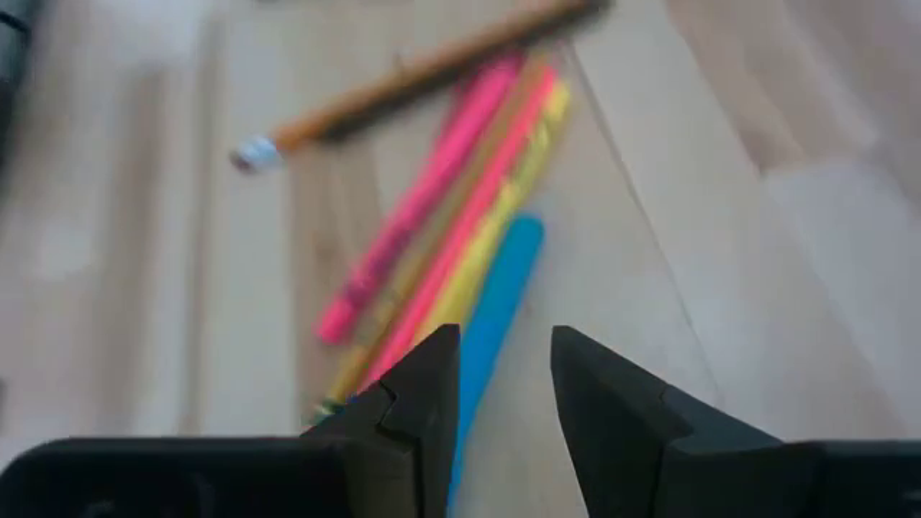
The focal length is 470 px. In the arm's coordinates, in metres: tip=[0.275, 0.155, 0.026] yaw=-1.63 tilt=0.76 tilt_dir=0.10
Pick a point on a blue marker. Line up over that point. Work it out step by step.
Blue marker: pixel (492, 320)
Where the gripper would land: (514, 372)
Gap right in the image ≈ -0.006 m
Gap up in the image ≈ 0.015 m
Image right, in the arm's axes = (cos(yaw), sin(yaw)) = (cos(-1.63), sin(-1.63)) = (-0.059, -0.998)
Image up, in the arm's axes = (-sin(yaw), cos(yaw)) = (0.998, -0.059)
Move = gap right * image right + gap up * image up = -0.006 * (-0.059, -0.998) + 0.015 * (0.998, -0.059) = (0.015, 0.005) m
New position = tip + move = (0.275, 0.155) + (0.015, 0.005) = (0.290, 0.160) m
Length of the move = sqrt(0.015^2 + 0.005^2) = 0.016 m
Lined up already (within 0.02 m)? 0.016 < 0.02, so yes
